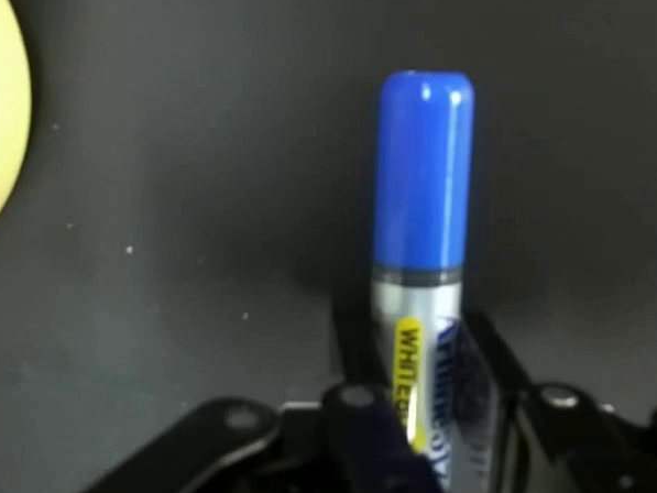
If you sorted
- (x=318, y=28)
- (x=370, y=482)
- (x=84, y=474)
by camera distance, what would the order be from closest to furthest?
(x=370, y=482)
(x=318, y=28)
(x=84, y=474)

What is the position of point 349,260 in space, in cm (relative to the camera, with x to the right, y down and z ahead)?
(0.4, 0.3, 17.2)

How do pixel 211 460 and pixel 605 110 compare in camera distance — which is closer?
pixel 211 460

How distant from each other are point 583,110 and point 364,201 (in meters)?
0.047

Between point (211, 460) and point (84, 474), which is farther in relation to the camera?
point (84, 474)

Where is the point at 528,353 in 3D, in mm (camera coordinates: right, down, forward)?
(43, 23, 178)

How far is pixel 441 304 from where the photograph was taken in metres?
0.159

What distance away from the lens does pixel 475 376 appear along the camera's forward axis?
6.01 inches

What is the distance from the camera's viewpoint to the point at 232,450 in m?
0.111

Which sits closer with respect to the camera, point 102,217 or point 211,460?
point 211,460

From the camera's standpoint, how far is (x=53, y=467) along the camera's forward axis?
184mm

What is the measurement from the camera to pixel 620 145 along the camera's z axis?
0.547 feet

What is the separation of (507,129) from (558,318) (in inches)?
1.68

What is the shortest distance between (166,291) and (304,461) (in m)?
0.066

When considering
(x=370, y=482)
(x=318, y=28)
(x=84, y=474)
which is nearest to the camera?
(x=370, y=482)

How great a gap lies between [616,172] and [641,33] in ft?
0.088

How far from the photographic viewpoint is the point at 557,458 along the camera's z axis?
0.111 meters

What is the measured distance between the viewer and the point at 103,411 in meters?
0.181

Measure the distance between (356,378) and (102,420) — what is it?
7.3 centimetres

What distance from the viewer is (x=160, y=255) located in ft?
0.561

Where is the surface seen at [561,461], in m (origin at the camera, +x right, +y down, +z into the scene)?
(0.030, 0.028, 0.108)

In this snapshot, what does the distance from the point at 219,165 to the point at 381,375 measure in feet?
0.186

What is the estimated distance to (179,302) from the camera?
0.174 m
